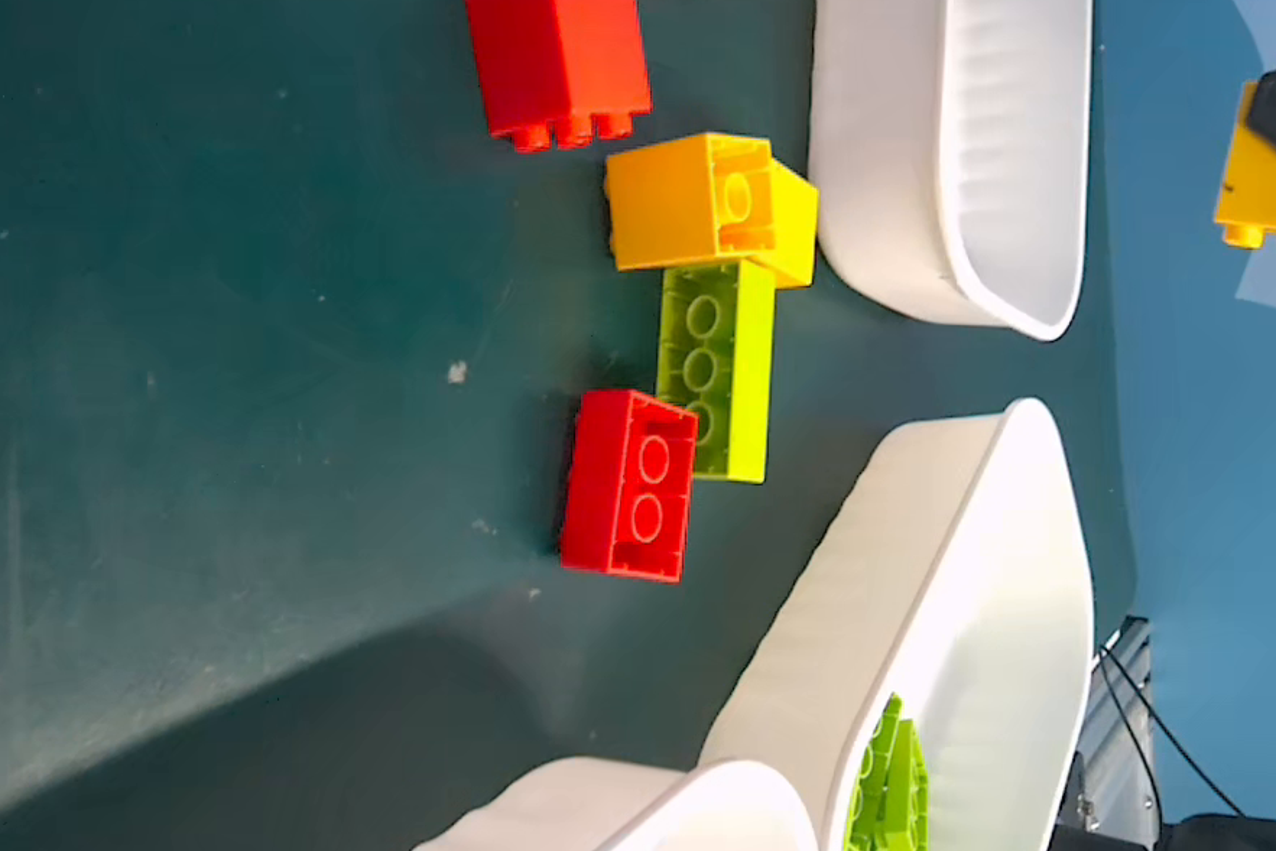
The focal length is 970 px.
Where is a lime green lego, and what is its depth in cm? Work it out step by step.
Position in the image: (720, 298)
Edge pixels: (657, 366), (771, 372)
Size in pixels = √((771 − 657)² + (372 − 366)²) = 114 px
True size ≈ 3.7 cm
Depth = focal length × true size ÷ size in pixels = 970 × 3.7 ÷ 114 = 31.5 cm
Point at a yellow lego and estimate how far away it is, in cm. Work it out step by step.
Position in the image: (711, 201)
Edge pixels: (704, 263), (718, 133)
Size in pixels = √((718 − 704)² + (263 − 133)²) = 131 px
True size ≈ 3.5 cm
Depth = focal length × true size ÷ size in pixels = 970 × 3.5 ÷ 131 = 25.9 cm
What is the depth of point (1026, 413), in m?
0.405
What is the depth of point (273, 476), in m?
0.211
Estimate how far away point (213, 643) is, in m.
0.200
